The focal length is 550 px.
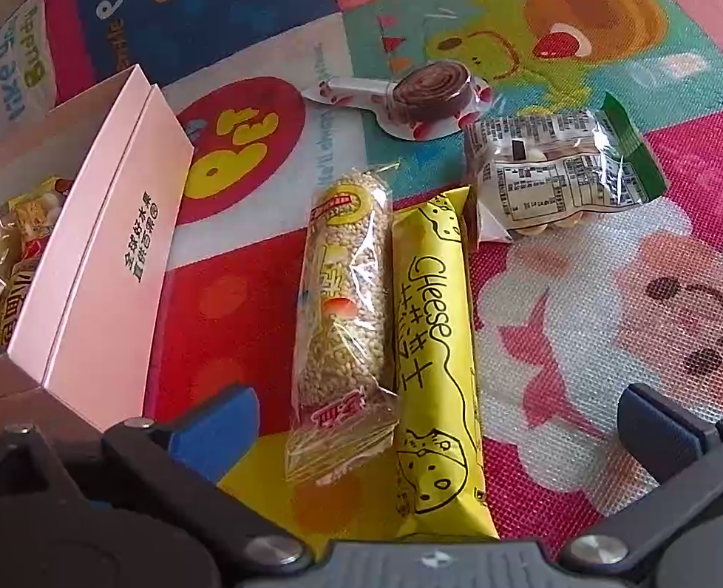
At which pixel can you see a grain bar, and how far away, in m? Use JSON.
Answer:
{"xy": [344, 306], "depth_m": 0.171}

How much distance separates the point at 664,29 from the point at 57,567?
32.7 cm

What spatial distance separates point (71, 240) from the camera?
19.1 cm

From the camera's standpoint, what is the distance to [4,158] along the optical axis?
301 millimetres

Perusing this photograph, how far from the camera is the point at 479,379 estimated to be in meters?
0.170

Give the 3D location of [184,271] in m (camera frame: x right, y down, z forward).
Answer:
(-0.084, -0.010, 0.253)

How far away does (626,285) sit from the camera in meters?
0.171

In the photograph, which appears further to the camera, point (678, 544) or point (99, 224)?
point (99, 224)

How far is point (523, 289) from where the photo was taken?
0.185 meters

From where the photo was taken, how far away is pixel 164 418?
20.4 centimetres

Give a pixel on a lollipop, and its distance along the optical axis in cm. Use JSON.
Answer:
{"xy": [429, 95], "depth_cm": 25.5}

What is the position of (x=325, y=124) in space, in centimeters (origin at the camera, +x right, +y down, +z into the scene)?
(-2.1, -9.2, 29.2)

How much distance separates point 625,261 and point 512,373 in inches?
2.28

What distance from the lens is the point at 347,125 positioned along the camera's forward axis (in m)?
0.286

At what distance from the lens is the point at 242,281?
0.772 ft

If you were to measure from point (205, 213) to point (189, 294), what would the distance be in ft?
0.179

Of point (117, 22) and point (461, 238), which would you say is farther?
point (117, 22)

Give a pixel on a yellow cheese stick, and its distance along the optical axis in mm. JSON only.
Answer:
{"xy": [437, 350], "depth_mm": 153}

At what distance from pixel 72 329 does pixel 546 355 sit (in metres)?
0.162

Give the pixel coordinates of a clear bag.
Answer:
[555,177]

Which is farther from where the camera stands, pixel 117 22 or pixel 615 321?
pixel 117 22
